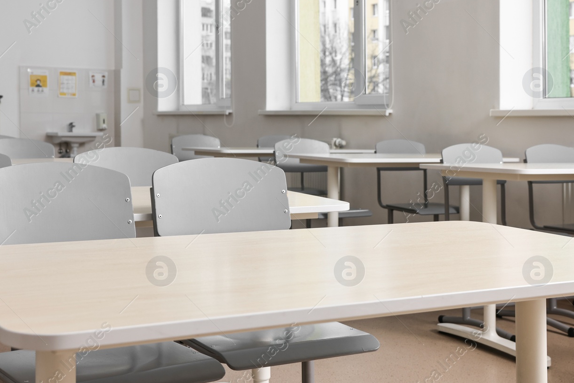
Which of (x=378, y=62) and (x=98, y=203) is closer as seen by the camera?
(x=98, y=203)

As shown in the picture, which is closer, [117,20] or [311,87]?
[311,87]

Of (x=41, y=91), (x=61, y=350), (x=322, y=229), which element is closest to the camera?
(x=61, y=350)

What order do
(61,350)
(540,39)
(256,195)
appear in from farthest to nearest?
(540,39)
(256,195)
(61,350)

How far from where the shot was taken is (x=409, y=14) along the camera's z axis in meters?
5.11

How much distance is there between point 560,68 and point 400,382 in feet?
9.15

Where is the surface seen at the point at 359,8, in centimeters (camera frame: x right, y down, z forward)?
(59, -149, 578)

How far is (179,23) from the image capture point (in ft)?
26.6

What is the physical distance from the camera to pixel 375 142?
5467 mm

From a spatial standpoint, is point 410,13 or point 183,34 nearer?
point 410,13

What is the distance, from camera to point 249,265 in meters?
1.14

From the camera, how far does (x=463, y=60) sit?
476 cm

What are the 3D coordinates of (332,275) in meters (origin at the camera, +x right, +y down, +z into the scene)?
(0.07, 0.13, 1.07)

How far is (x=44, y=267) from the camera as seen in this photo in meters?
1.09

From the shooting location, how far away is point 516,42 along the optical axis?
4.57m

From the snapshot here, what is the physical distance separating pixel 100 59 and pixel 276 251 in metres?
7.53

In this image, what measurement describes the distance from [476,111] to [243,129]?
2.83m

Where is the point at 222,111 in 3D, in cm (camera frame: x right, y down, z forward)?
(-66, -81, 720)

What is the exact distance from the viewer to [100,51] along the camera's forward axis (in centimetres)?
826

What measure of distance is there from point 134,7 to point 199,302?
795cm

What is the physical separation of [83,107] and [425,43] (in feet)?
15.2

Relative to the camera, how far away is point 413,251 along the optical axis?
129cm

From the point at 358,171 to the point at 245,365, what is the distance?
4.27 metres
